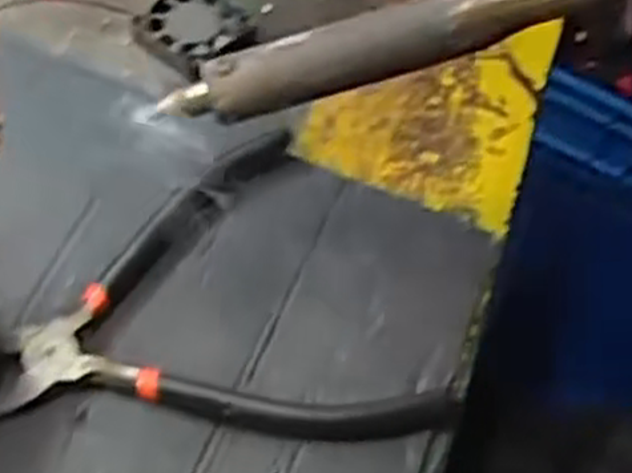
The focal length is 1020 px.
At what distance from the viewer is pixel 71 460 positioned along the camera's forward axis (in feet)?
1.073

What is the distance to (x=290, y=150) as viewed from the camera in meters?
0.416

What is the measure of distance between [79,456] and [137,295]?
6.2 cm

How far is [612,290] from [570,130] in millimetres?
184

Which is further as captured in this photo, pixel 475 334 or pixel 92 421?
pixel 475 334

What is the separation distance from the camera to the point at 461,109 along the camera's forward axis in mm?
438

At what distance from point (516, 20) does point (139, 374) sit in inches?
6.41

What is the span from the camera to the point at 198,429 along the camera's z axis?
34.0cm

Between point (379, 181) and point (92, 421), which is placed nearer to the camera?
point (92, 421)

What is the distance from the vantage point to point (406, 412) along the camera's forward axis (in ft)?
1.120

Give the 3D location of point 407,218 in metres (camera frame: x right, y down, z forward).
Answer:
(0.036, -0.007, 0.400)

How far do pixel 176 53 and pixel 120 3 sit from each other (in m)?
0.037

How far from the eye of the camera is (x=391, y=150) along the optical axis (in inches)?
16.49

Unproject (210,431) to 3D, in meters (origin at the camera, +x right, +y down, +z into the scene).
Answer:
(-0.035, 0.065, 0.341)

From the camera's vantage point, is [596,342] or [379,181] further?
[596,342]

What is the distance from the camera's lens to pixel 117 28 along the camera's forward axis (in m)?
0.440

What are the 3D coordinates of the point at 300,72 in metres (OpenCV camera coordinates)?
(-0.005, -0.048, 0.300)

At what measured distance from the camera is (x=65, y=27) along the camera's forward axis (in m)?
0.433

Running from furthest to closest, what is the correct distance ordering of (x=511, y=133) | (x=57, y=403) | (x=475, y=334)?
1. (x=511, y=133)
2. (x=475, y=334)
3. (x=57, y=403)

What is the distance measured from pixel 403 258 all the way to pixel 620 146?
29.19 inches

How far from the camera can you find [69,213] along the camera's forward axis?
1.601ft

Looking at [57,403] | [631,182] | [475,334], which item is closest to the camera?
[57,403]

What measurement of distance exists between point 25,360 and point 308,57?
0.453 feet
